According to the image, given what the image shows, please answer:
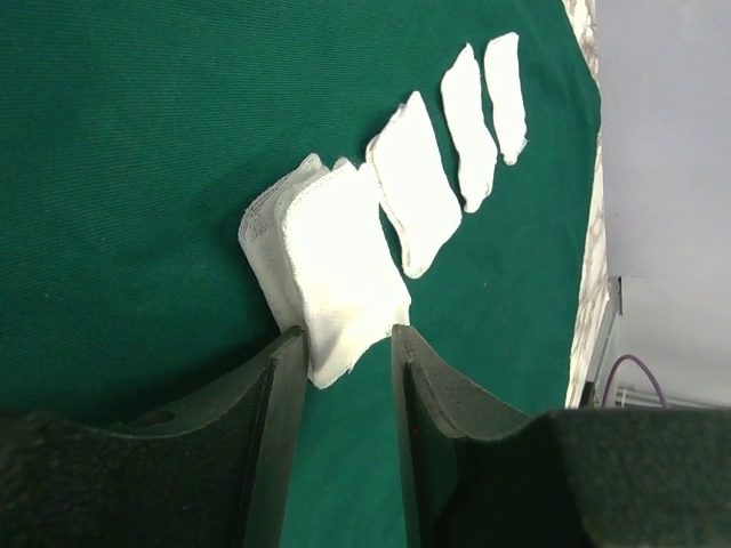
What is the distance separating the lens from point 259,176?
0.131m

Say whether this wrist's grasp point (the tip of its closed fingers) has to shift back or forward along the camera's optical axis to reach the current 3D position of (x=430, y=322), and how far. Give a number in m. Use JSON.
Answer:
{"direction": "forward", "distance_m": 0.074}

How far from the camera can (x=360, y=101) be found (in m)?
0.164

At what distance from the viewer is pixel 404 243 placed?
0.190 meters

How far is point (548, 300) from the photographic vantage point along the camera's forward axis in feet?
1.313

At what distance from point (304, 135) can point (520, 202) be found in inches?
8.48

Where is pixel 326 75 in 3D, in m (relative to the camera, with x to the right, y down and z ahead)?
(-0.015, -0.068, 0.149)

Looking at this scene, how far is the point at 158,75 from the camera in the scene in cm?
10.4

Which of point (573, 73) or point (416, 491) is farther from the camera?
point (573, 73)

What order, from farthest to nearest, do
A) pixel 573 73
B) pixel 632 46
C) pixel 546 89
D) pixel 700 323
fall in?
pixel 700 323 → pixel 632 46 → pixel 573 73 → pixel 546 89

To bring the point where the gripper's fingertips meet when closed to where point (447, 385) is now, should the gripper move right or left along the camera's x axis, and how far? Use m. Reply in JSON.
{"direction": "right", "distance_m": 0.023}

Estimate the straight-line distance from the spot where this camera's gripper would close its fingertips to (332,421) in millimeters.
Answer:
40

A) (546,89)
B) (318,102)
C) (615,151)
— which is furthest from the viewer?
(615,151)

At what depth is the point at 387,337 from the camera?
0.191m

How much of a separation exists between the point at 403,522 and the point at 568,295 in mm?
317

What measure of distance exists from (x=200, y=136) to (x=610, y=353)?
808 millimetres

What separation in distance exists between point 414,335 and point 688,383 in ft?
3.021

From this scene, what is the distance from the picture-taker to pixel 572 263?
18.06 inches

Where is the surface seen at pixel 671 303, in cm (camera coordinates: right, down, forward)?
(49.5, 3.8, 72.8)

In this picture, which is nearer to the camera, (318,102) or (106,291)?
(106,291)

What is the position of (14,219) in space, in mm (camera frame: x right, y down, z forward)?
(-67, -11, 84)

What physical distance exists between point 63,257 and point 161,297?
2.4cm

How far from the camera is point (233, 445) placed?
0.232 feet

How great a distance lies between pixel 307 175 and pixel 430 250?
83mm

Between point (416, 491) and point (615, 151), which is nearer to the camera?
point (416, 491)

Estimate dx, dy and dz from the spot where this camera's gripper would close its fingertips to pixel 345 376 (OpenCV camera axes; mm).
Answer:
(-2, 18, 22)

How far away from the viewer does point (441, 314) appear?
0.232 m
